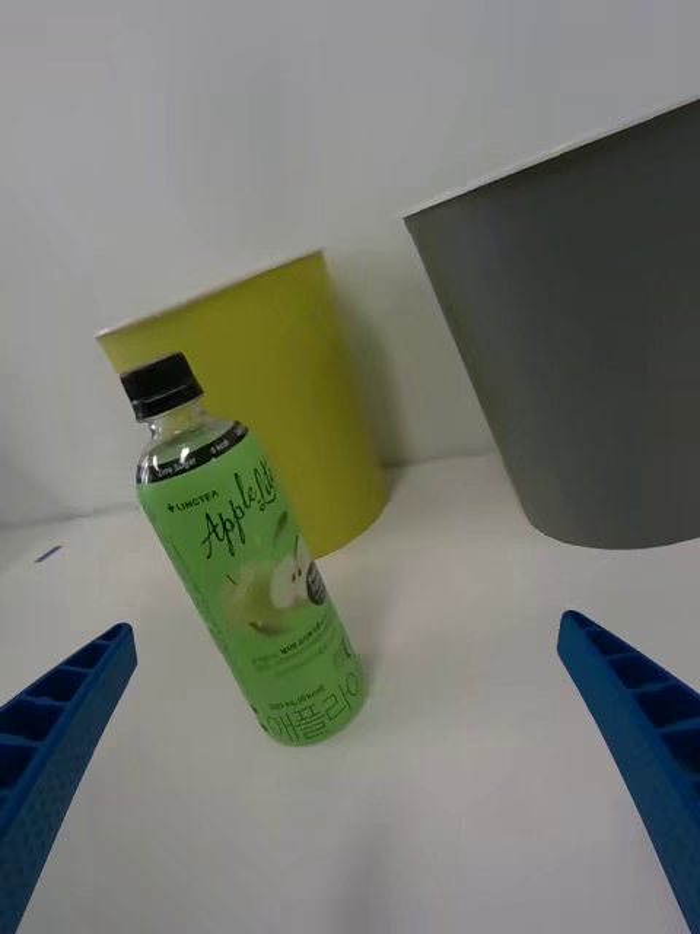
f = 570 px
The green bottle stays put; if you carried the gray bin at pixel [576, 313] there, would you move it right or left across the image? left
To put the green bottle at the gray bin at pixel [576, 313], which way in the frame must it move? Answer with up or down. up
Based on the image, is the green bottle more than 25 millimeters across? yes
